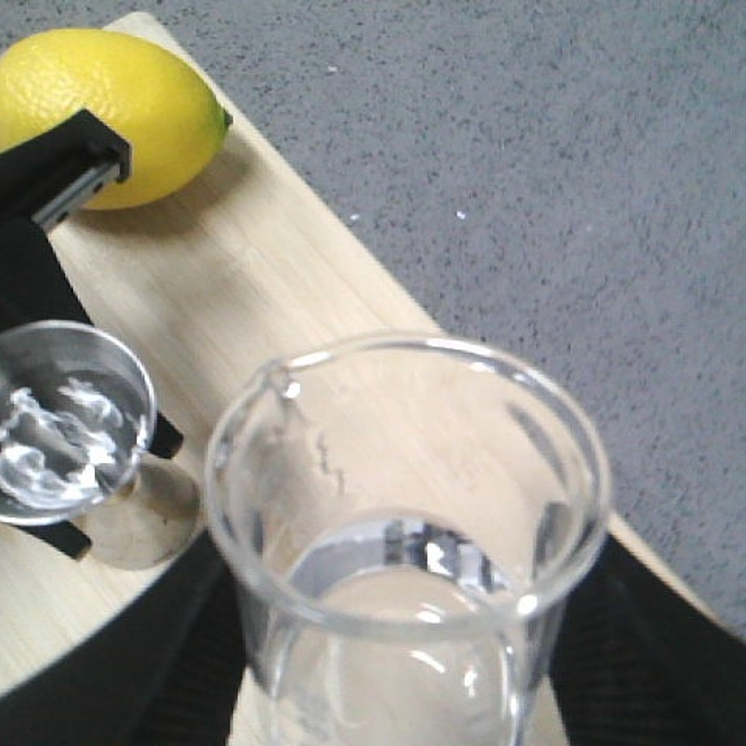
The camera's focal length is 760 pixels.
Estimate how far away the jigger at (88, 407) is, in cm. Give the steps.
Real size ≈ 4.4 cm
Edge pixels: (43, 524), (116, 339)
Size in pixels = √((116 − 43)² + (524 − 339)²) = 199 px
Distance = focal length × real size ÷ size in pixels = 760 × 4.4 ÷ 199 = 16.8 cm
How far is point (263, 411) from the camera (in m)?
0.108
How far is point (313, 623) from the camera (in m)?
0.090
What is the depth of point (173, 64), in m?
0.282
